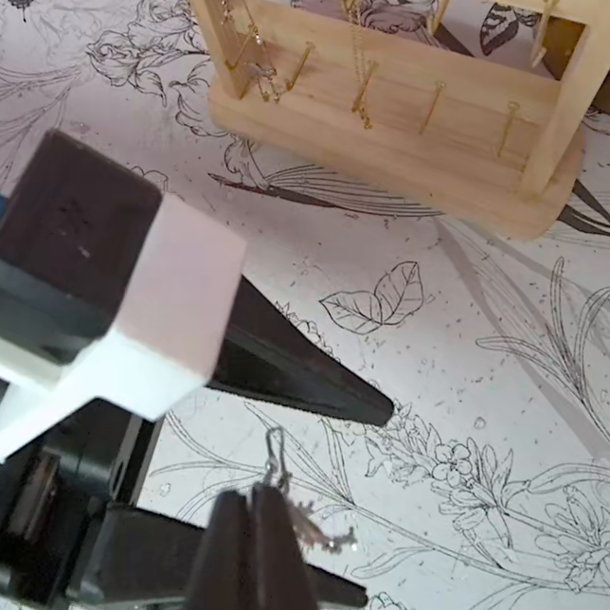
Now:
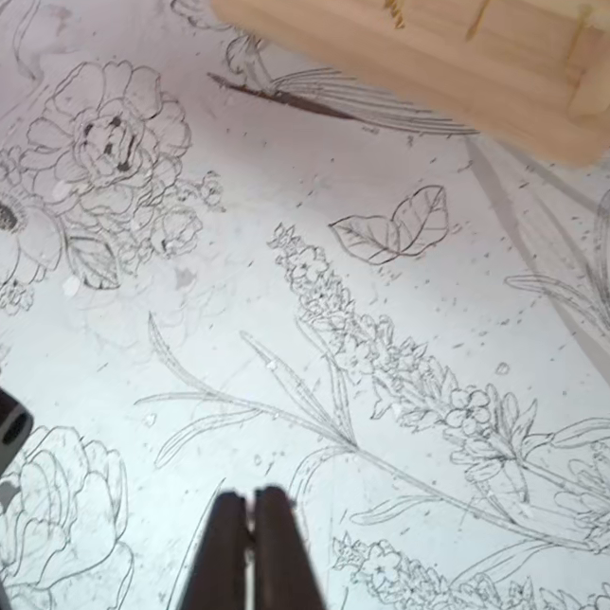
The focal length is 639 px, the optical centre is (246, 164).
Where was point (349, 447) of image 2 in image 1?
[346, 504]
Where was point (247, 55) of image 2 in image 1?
[242, 156]
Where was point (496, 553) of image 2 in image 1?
[487, 598]
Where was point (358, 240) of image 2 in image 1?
[345, 313]
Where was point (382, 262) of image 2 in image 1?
[367, 332]
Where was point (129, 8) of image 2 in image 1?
[139, 121]
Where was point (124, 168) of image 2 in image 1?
hidden
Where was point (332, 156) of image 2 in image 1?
[319, 240]
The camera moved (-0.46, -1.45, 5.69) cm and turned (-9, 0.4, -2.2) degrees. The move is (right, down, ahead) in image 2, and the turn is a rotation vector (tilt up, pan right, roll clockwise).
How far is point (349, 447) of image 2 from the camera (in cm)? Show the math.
Same point in image 1: (346, 504)
Lens distortion: small, but non-square pixels can throw off triangulation
Depth: about 33.9 cm
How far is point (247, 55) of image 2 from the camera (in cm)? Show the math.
Same point in image 1: (242, 156)
Lens distortion: small, but non-square pixels can throw off triangulation
Depth: about 40.1 cm
